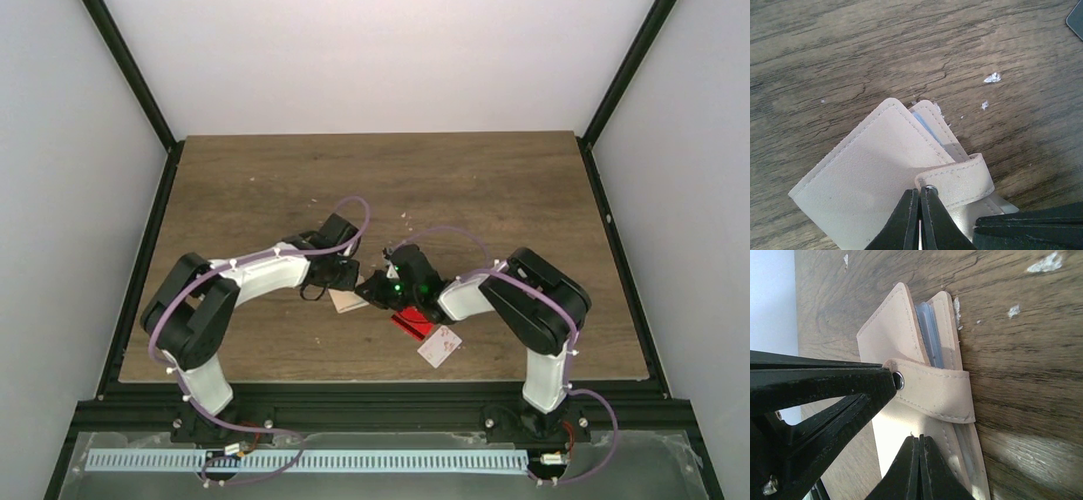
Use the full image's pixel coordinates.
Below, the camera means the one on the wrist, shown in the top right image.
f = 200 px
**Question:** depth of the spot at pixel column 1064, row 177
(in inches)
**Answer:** 5.1

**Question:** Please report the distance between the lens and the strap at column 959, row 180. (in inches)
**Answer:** 4.0

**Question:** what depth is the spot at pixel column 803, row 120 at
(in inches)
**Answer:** 4.1

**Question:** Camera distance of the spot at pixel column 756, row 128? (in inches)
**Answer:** 4.0

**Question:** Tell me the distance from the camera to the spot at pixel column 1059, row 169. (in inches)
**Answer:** 5.0

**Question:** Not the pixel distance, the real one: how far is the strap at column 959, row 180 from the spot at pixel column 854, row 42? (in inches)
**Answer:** 3.5

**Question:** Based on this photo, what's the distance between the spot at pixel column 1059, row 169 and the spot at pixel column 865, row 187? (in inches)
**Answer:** 4.7

